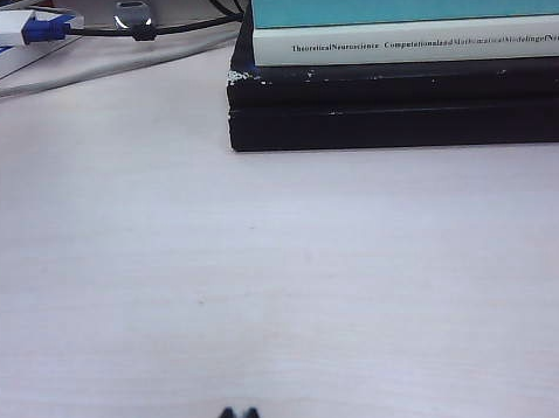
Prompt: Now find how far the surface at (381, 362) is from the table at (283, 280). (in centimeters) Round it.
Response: 7 centimeters

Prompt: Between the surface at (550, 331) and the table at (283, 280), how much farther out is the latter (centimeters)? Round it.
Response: 4 centimeters

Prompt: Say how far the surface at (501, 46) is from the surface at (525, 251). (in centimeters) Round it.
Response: 16 centimeters

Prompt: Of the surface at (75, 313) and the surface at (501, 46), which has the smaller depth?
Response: the surface at (75, 313)

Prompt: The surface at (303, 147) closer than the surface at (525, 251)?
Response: no

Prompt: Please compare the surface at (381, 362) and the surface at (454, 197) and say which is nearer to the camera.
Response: the surface at (381, 362)

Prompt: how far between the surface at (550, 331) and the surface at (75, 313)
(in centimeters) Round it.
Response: 23 centimeters

